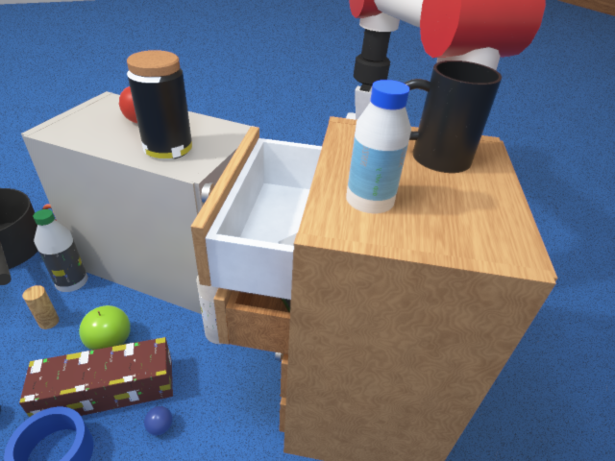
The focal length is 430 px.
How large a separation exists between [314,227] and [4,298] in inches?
29.11

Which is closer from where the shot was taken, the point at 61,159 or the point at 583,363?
the point at 61,159

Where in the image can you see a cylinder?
(40, 306)

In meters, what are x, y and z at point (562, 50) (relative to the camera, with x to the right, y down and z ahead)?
(1.375, -0.971, 2.299)

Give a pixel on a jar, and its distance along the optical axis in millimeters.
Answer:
[159,104], 594 millimeters

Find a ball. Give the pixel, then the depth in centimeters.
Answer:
(158, 421), 61.4 centimeters

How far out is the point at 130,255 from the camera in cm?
78.2

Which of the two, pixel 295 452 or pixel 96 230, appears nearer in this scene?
pixel 295 452

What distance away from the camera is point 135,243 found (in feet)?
2.468

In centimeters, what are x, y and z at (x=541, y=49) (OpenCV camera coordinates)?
(125.6, -97.2, 229.0)

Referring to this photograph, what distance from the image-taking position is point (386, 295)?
0.383 meters

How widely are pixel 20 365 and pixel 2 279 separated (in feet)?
0.483

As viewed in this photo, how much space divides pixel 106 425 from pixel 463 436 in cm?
54.5

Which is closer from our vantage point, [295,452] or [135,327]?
[295,452]

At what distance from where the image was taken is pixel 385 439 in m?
0.551

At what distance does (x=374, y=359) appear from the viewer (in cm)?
44.7

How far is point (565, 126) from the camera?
1.556m

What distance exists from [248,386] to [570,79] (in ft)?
6.682

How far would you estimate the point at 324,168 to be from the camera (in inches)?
18.03

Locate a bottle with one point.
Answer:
(59, 253)

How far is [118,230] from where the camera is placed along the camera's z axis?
0.748 m
